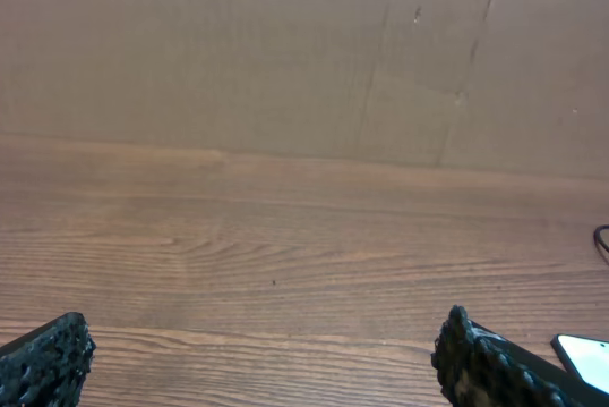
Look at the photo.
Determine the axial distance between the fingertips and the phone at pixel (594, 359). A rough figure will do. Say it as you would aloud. fourteen centimetres
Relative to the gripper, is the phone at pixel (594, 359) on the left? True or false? false
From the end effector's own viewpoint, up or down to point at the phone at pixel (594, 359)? down
